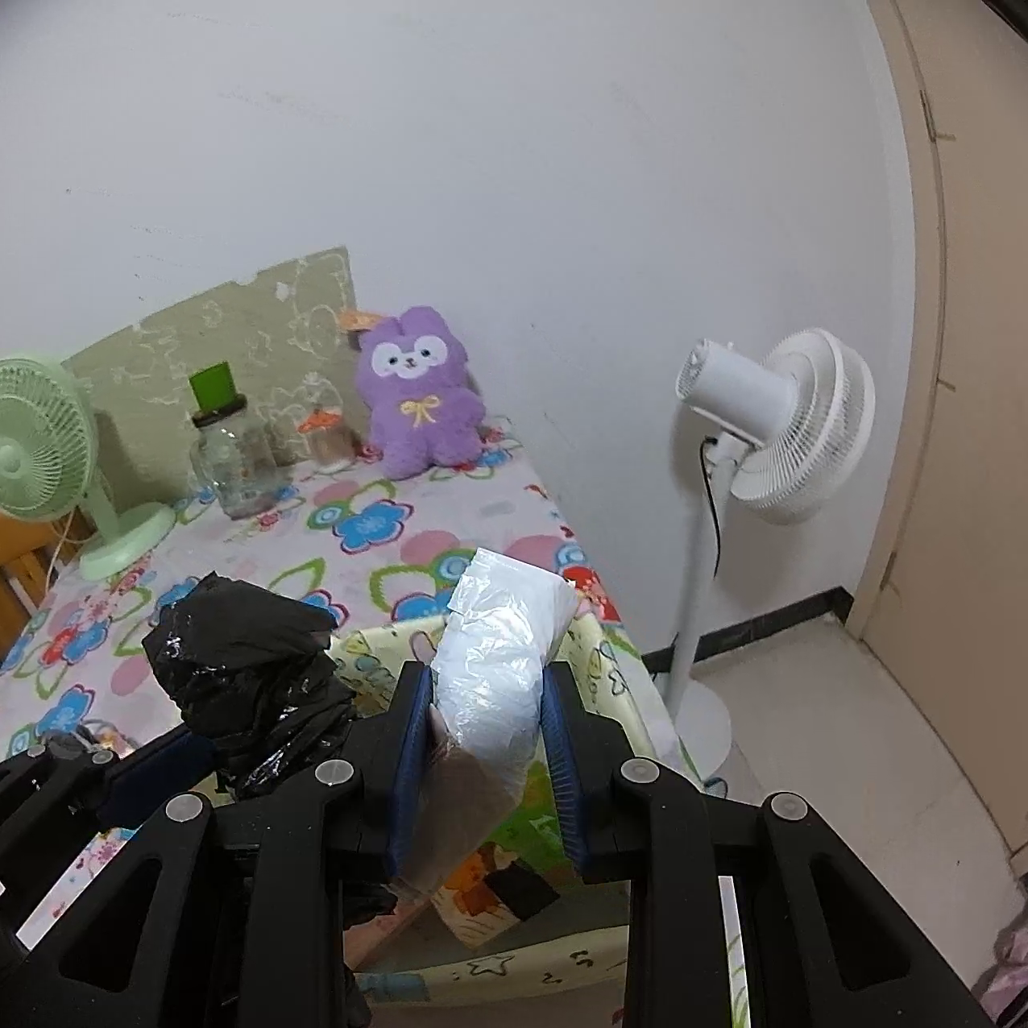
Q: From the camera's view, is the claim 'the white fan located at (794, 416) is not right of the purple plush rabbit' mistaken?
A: yes
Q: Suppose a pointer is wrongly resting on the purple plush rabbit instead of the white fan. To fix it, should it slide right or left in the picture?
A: right
